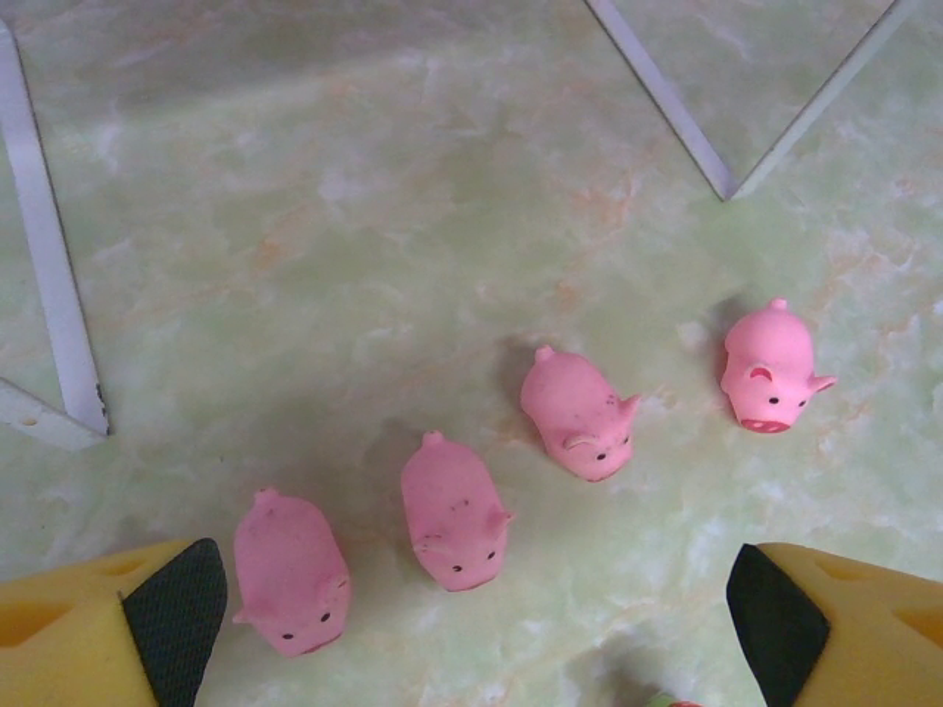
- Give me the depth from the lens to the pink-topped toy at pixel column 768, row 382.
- Maybe 0.209 m.
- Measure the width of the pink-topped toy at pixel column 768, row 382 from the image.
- It's about 0.036 m across.
